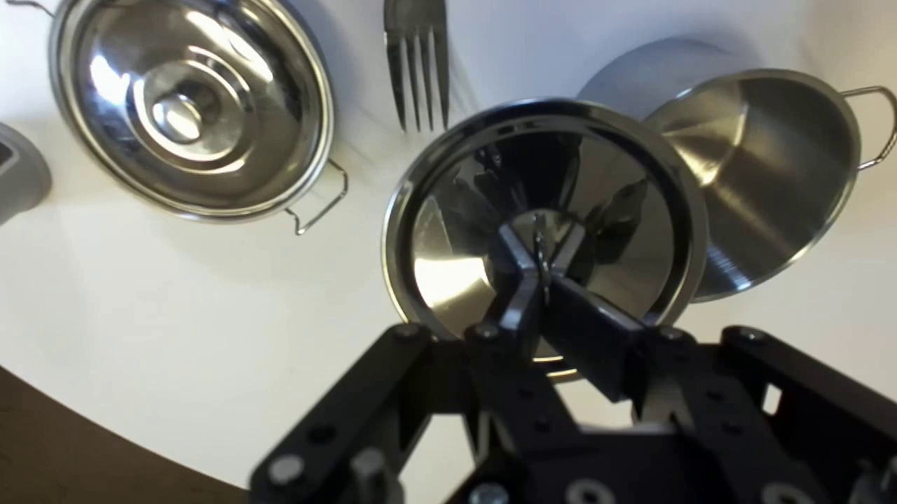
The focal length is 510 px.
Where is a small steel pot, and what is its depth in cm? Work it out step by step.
Location: (758, 127)
Opposite edges: (708, 45), (818, 240)
Apparent size = √((818 - 708)² + (240 - 45)²) = 224 px
Physical size ≈ 9.1 cm
Depth = focal length · physical size / apparent size = 510 · 9.1 / 224 = 20.7 cm
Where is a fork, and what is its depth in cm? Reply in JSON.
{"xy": [425, 23], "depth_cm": 20.4}
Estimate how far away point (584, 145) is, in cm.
17.0
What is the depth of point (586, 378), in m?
0.102
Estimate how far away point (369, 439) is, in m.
0.091
